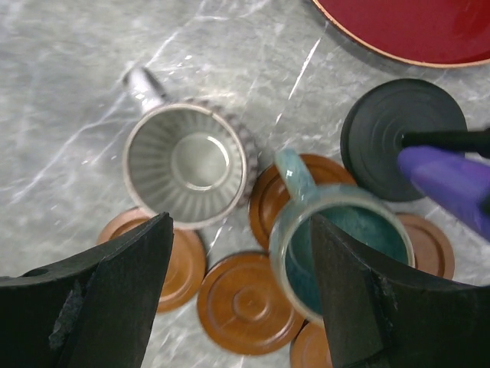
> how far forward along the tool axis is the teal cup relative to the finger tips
4.1 cm
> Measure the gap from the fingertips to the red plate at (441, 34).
26.5 cm
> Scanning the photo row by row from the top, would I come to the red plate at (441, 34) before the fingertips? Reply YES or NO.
YES
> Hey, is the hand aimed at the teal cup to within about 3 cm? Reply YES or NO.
NO
